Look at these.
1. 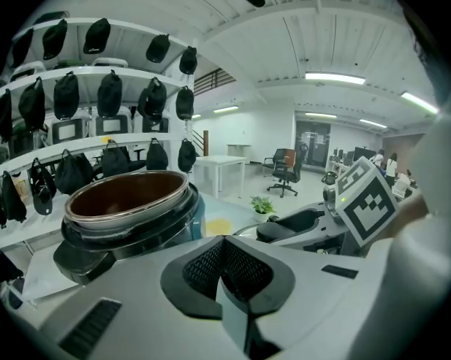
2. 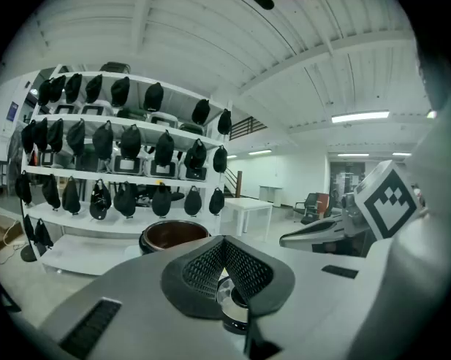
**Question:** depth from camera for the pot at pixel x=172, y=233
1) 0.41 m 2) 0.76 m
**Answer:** 1

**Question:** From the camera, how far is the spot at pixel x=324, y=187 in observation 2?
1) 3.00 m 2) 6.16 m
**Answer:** 1

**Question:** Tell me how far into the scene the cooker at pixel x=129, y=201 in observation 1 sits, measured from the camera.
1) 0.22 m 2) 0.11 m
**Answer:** 1

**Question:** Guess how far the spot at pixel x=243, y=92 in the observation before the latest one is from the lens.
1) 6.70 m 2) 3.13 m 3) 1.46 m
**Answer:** 2

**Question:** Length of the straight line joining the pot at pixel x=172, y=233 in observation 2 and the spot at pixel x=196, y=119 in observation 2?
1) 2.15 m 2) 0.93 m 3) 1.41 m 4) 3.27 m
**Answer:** 2

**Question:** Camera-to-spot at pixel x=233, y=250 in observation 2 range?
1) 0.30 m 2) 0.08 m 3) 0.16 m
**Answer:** 2

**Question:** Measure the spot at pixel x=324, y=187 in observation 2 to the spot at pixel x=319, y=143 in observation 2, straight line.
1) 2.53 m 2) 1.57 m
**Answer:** 2

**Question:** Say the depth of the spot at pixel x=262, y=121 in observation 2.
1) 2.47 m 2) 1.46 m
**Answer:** 1

